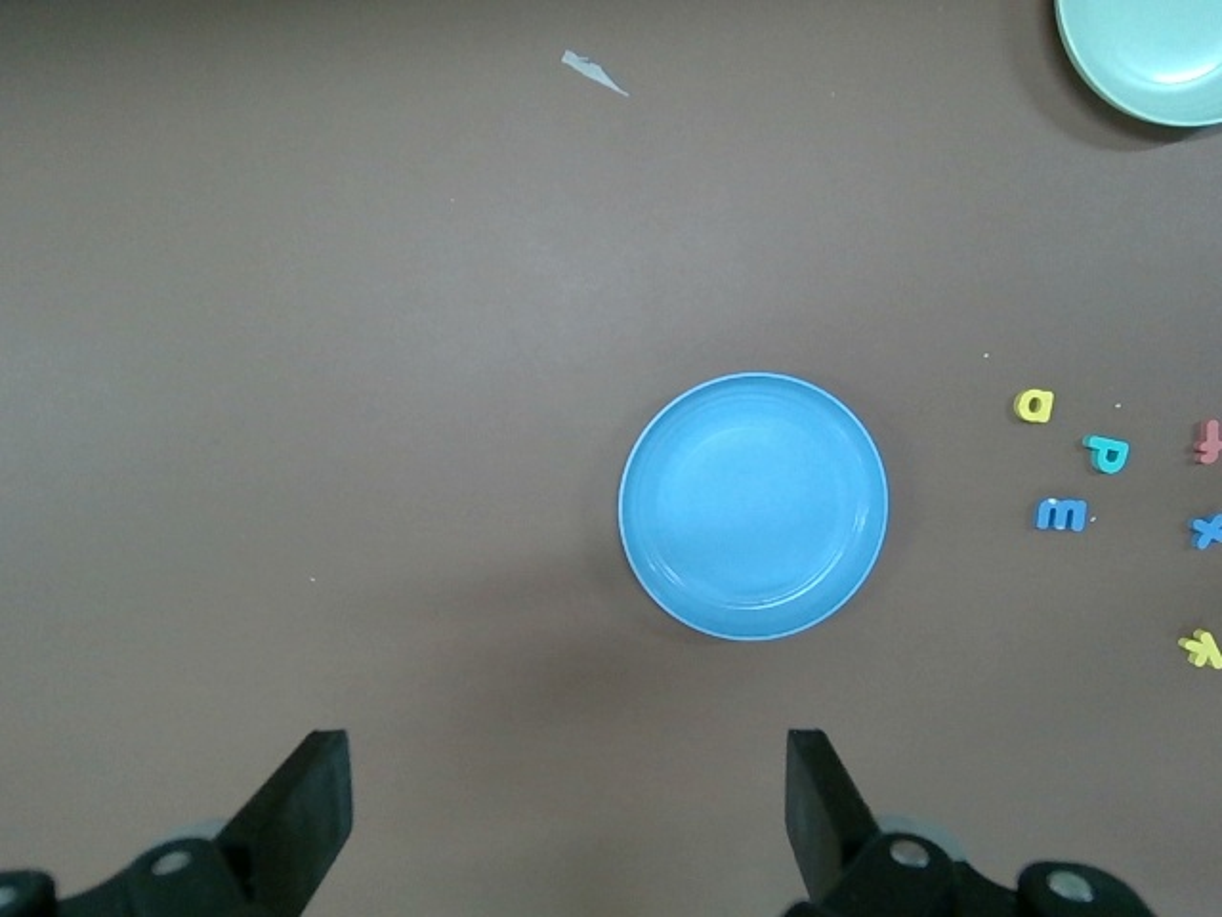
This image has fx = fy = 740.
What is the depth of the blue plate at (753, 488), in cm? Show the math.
Real size: about 19.5 cm
Edge pixels: (619, 506), (886, 506)
Size in pixels = 886 - 619 = 267 px
Distance = focal length * real size / size in pixels = 740 * 19.5 / 267 = 54.0 cm
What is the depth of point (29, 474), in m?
0.550
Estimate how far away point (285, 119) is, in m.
0.528
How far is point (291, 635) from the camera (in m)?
0.566
